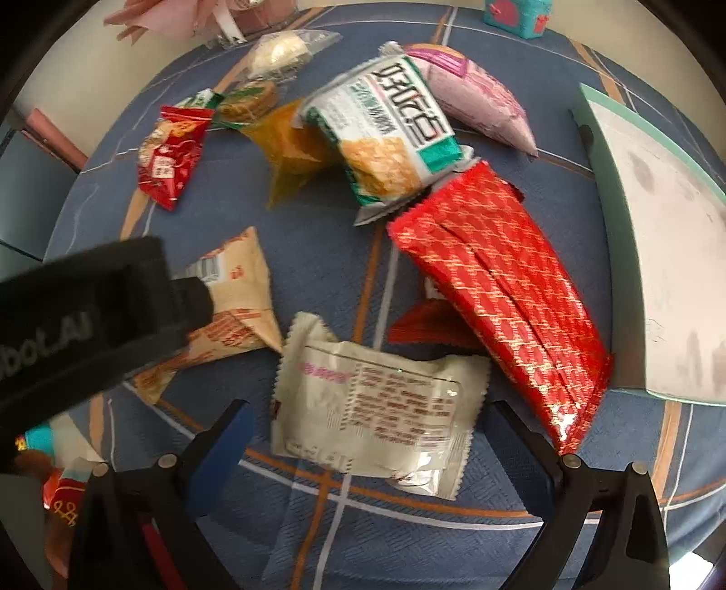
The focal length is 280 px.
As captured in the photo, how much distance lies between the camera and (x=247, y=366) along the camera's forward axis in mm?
103

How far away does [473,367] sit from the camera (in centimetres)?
8.7

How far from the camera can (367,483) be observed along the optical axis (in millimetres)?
88

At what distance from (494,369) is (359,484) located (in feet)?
0.211

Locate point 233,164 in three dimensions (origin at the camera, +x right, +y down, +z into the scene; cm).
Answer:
(-7.5, -8.7, 12.6)

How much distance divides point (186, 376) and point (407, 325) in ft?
0.326

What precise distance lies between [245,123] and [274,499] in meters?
0.210

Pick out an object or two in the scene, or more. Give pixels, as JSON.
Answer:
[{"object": "long red packet", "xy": [499, 290]}, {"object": "teal-rimmed tray", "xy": [608, 181]}, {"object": "white packet", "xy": [376, 408]}, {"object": "green-and-white packet", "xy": [394, 135]}]

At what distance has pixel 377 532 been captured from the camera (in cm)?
8.3

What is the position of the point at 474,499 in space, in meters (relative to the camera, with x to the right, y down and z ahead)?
(0.040, 0.066, 0.082)

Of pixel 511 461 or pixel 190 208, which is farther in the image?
pixel 190 208

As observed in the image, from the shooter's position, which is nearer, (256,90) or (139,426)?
(139,426)

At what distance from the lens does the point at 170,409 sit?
0.104 metres

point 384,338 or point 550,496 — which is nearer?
point 550,496

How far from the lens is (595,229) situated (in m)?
0.096

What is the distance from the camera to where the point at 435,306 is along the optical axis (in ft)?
0.305

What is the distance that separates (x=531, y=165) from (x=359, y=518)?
0.174 meters

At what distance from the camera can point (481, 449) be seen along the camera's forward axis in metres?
0.087
